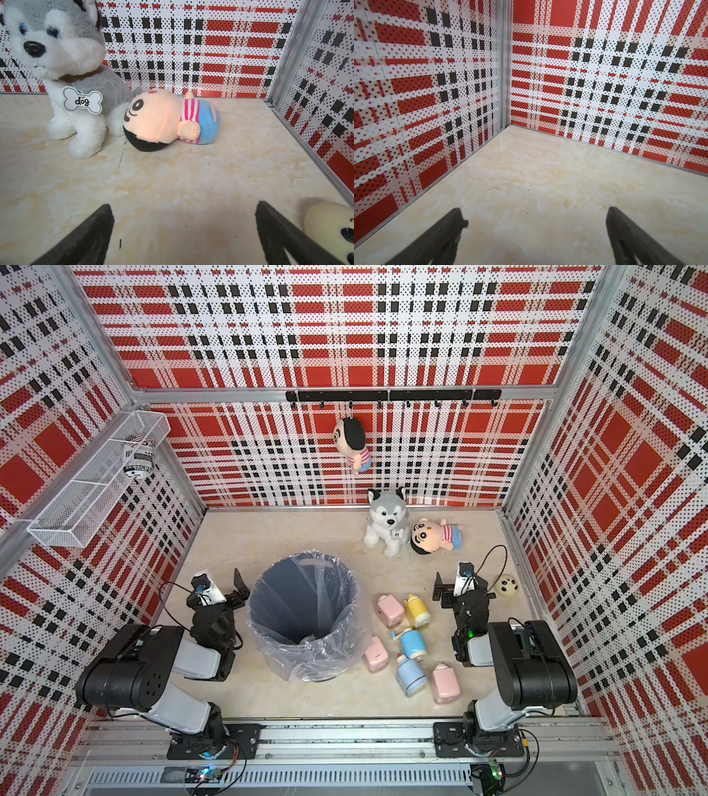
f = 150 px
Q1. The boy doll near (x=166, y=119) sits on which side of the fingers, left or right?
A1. left

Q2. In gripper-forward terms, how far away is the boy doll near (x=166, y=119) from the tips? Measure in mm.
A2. 157

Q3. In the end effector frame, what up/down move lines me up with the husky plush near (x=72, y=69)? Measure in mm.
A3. up by 67

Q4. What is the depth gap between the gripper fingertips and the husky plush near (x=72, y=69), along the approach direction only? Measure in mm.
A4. 161

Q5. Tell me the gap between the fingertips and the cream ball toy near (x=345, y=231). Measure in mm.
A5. 179

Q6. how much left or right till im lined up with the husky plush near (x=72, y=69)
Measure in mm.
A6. left by 159

